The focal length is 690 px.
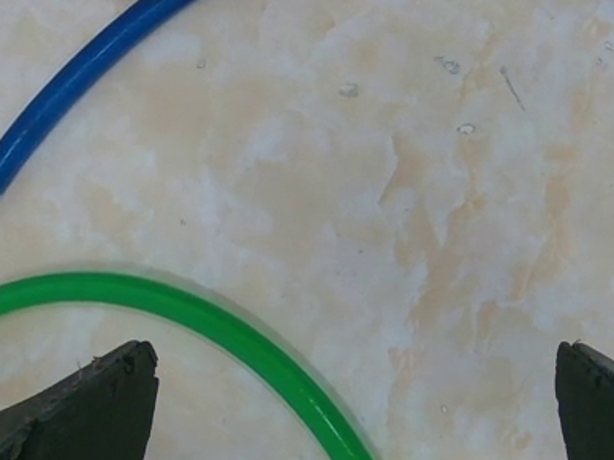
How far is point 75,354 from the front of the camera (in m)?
0.28

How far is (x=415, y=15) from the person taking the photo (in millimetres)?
261

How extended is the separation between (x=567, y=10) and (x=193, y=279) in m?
0.17

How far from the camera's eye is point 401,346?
0.812 feet

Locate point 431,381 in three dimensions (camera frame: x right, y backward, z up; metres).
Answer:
(0.045, -0.243, -0.055)

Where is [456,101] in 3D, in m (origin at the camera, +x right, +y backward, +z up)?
(0.056, -0.253, 0.047)

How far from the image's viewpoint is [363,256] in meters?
0.26

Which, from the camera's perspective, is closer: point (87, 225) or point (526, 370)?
point (526, 370)

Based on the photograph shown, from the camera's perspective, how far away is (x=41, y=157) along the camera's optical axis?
0.30 meters

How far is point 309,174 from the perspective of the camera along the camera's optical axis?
26.4 cm

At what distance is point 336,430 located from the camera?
0.794ft

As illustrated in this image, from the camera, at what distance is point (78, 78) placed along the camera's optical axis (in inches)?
11.33

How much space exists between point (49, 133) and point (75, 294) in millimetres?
71

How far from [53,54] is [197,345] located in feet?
0.46

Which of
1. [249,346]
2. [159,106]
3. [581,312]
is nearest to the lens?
[581,312]

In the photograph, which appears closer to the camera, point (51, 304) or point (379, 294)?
point (379, 294)

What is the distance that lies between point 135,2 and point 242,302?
5.02 inches

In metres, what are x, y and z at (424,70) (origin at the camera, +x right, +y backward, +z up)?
(0.044, -0.257, 0.059)

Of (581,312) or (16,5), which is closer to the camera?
(581,312)

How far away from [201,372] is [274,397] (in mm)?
31

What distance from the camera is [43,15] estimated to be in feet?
1.00

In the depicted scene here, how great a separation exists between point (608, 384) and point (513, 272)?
0.13 m

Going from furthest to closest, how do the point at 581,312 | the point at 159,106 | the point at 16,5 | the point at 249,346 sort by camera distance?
the point at 16,5
the point at 159,106
the point at 249,346
the point at 581,312
